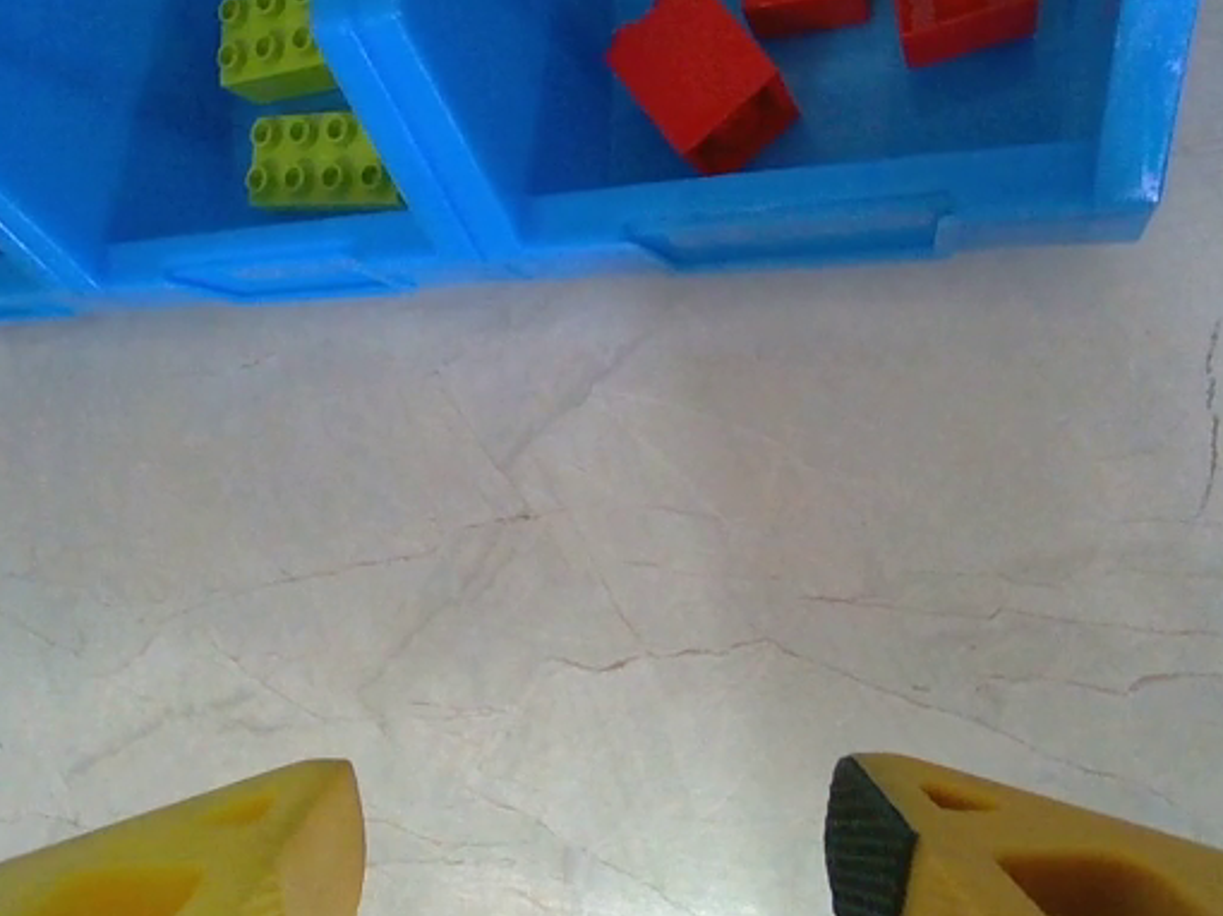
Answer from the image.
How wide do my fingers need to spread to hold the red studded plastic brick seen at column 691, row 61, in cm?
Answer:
The physical width of the red studded plastic brick seen at column 691, row 61 comes out to 3.2 centimeters.
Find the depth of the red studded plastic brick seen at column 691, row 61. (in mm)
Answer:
From where the picture was taken, the red studded plastic brick seen at column 691, row 61 is about 245 millimeters away.
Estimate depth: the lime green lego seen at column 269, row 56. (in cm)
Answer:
The lime green lego seen at column 269, row 56 lies at roughly 31.2 centimeters from the camera.
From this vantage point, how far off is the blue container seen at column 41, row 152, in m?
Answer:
The distance from the camera to the blue container seen at column 41, row 152 is 0.281 meters.
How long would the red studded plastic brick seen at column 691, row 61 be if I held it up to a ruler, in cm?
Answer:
From one end to the other, the red studded plastic brick seen at column 691, row 61 is roughly 4.8 centimeters.
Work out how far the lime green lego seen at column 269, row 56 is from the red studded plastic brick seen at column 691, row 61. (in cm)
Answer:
The direct distance between the lime green lego seen at column 269, row 56 and the red studded plastic brick seen at column 691, row 61 works out to 15.2 centimeters.
